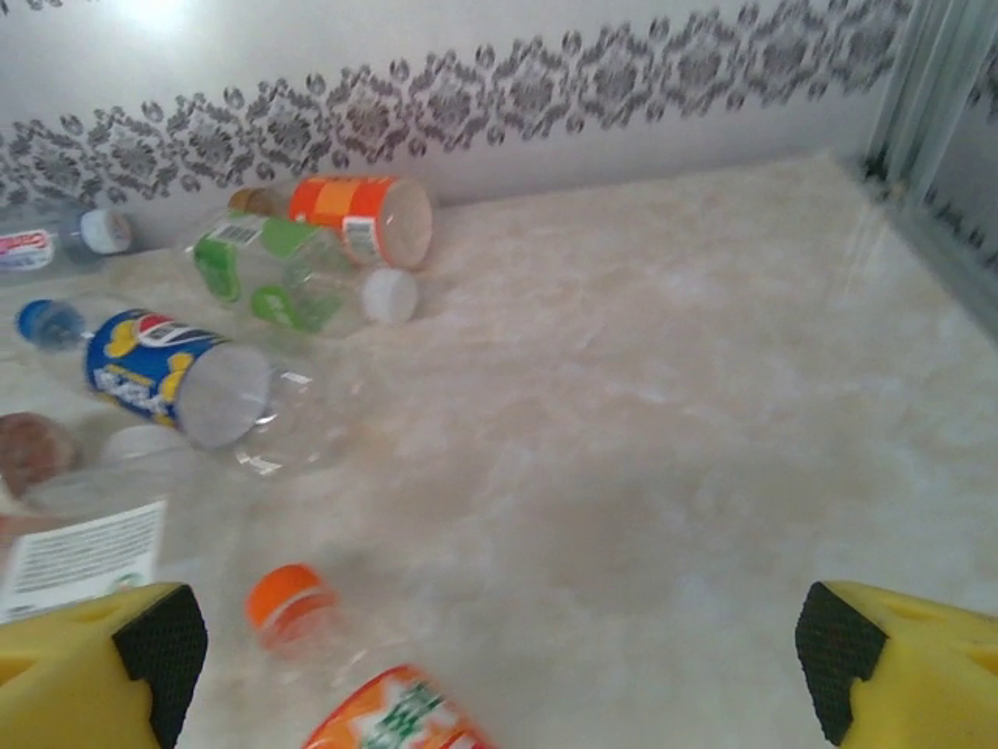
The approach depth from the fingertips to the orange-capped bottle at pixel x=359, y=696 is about 56 mm.
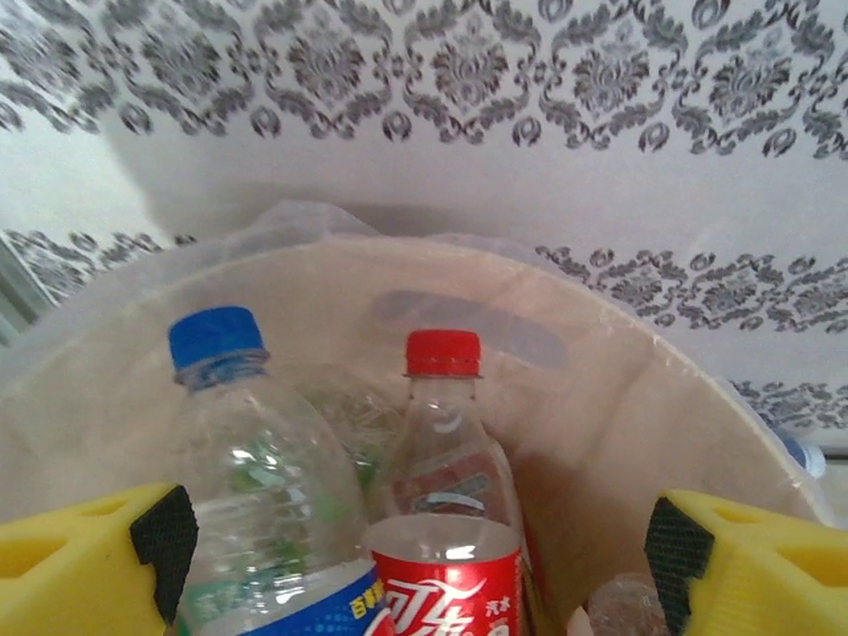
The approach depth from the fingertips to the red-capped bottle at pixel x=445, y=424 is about 111 mm.
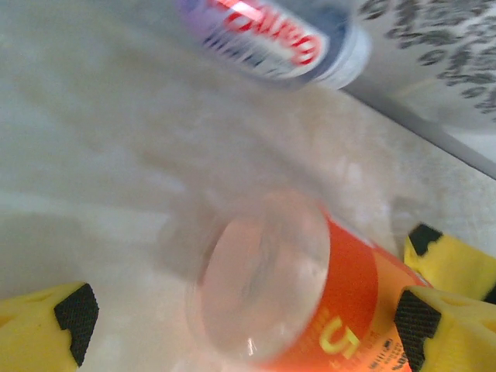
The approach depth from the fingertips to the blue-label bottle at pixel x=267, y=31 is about 52 mm.
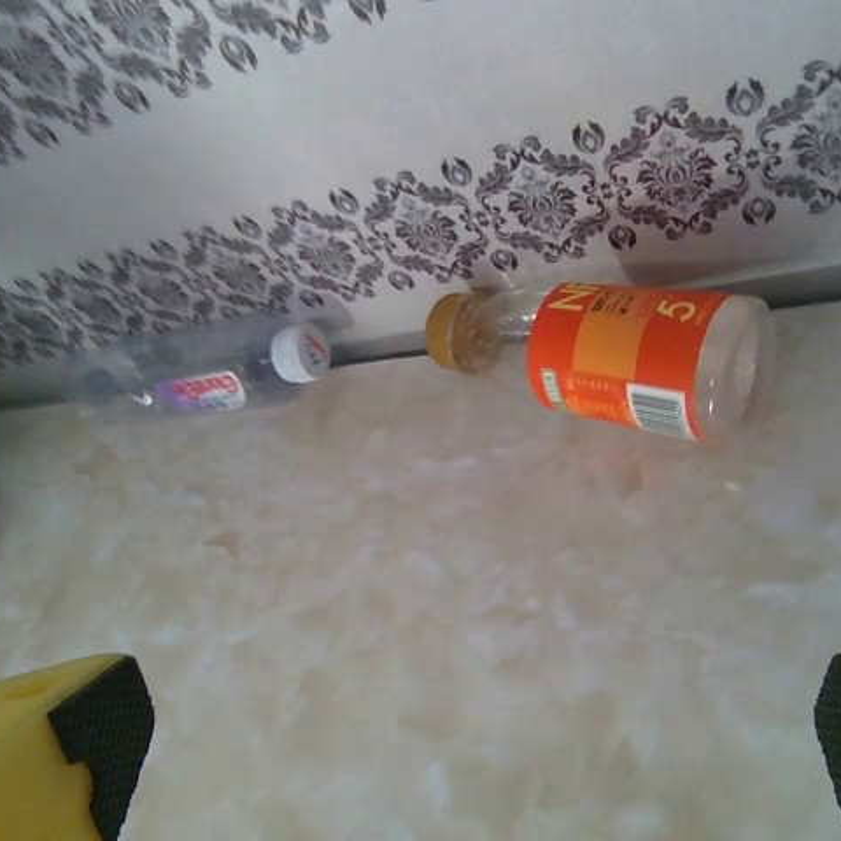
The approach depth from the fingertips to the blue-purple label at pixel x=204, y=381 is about 294 mm.
